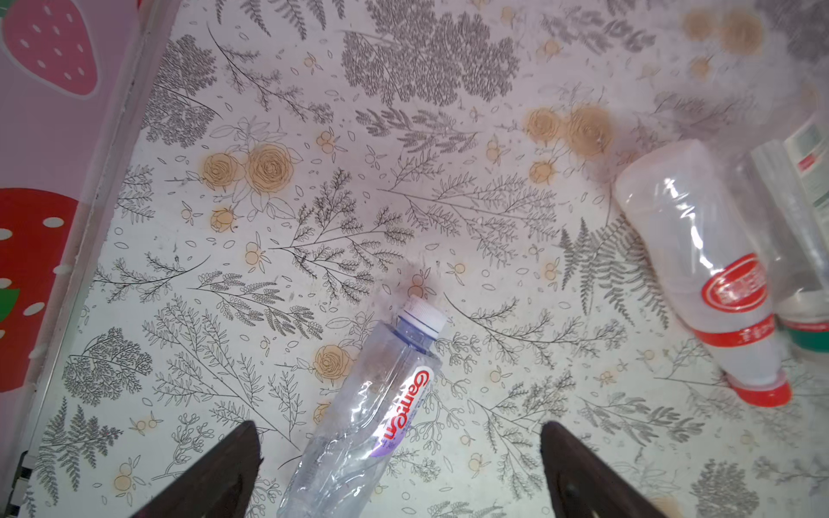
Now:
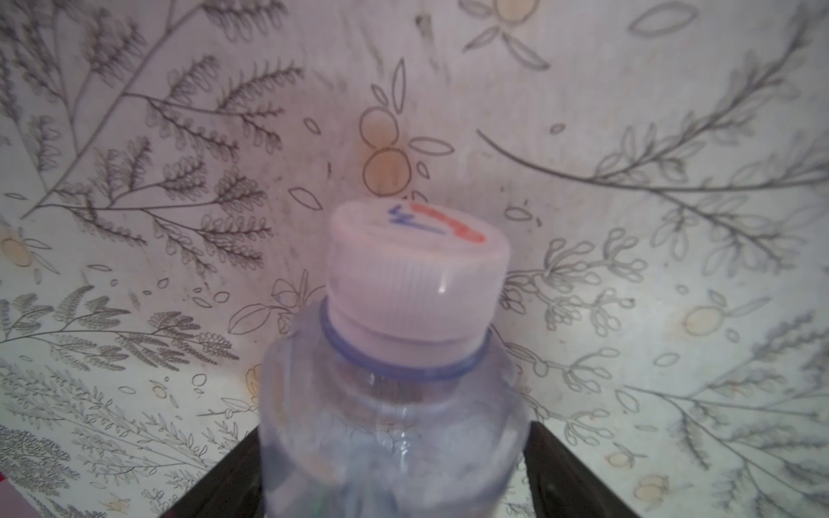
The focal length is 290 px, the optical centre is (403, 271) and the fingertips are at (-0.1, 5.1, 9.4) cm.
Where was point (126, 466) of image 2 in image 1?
[190, 390]
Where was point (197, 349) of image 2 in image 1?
[304, 328]
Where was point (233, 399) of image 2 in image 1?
[303, 360]
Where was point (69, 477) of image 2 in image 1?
[128, 389]
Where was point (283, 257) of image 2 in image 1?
[367, 304]
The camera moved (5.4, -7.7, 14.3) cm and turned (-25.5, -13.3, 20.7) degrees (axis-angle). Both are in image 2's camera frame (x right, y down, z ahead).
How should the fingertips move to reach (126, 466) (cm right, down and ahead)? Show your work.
Match in image 1: (190, 390)
Lens distortion: small
With the camera's turn undone = (190, 390) rotated by (25.5, 13.3, -20.7) degrees = (317, 294)
Parallax in x = 317 - 126 = 191 px
Pixels from centre = 317 - 403 = -86 px
Depth = (focal length * move right - pixels from centre * move ahead) / parallax = (290 * 5.4 - (-86) * 14.3) / 191 = (1566 - (-1229.8)) / 191 = 2795.8 / 191 = 14.6 cm
Right of the camera: about -14.0 cm
Down from the camera: about 9.1 cm
From the fingertips = (right, down, depth) - fingertips = (-14.0, 9.1, 14.6) - (-0.1, 5.1, 9.4) = (-13.9, 4.0, 5.2) cm
Is that point where the fingertips would close? no
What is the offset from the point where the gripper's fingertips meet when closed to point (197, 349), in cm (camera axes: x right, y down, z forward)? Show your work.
Match in image 1: (304, 328)
Lens distortion: small
With the camera's turn undone = (304, 328) rotated by (25.5, 13.3, -20.7) degrees = (377, 218)
Parallax in x = 377 - 197 = 180 px
Pixels from centre = 377 - 403 = -26 px
Depth = (focal length * move right - pixels from centre * move ahead) / parallax = (290 * 5.4 - (-26) * 14.3) / 180 = (1566 - (-371.8)) / 180 = 1937.8 / 180 = 10.8 cm
Right of the camera: about -7.6 cm
Down from the camera: about 2.7 cm
From the fingertips = (right, down, depth) - fingertips = (-7.6, 2.7, 10.8) - (-0.1, 5.1, 9.4) = (-7.5, -2.4, 1.4) cm
Is that point where the fingertips would close? no
